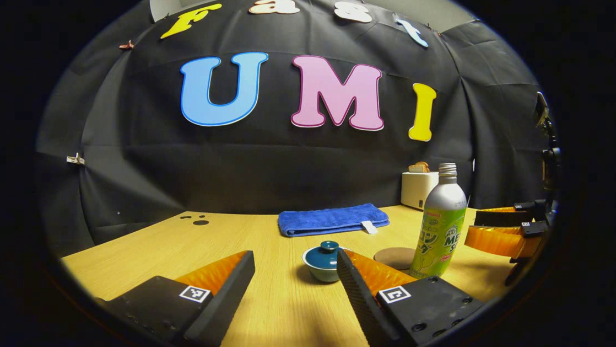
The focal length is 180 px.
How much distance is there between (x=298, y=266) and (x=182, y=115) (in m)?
0.635

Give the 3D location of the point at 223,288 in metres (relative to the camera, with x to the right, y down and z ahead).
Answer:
(-0.048, 0.076, 0.074)

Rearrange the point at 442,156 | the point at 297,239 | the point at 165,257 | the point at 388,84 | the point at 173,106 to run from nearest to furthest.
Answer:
the point at 165,257 < the point at 297,239 < the point at 173,106 < the point at 388,84 < the point at 442,156

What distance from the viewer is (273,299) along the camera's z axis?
17.5 centimetres

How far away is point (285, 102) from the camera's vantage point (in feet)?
1.914

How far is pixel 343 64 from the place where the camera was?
2.019 ft

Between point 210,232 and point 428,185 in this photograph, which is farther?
point 428,185

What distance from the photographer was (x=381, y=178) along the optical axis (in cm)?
71.6

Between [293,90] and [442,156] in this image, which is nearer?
[293,90]

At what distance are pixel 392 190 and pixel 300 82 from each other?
0.637 m

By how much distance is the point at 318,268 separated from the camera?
211 mm

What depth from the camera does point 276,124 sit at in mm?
591

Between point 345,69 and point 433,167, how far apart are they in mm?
689

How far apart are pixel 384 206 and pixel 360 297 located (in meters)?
0.742

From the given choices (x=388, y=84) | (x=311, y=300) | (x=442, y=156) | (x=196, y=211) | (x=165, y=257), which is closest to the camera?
(x=311, y=300)

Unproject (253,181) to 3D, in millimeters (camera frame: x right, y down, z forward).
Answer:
(-194, 33, 612)

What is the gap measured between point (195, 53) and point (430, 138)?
1.158m

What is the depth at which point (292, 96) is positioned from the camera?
0.586 metres

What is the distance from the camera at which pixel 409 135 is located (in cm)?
71.4

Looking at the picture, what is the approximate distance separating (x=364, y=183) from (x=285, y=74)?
1.890ft

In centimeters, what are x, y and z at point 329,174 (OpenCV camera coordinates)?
(7.9, 0.5, 66.5)

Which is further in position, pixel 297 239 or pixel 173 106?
pixel 173 106

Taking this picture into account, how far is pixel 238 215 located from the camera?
599 millimetres
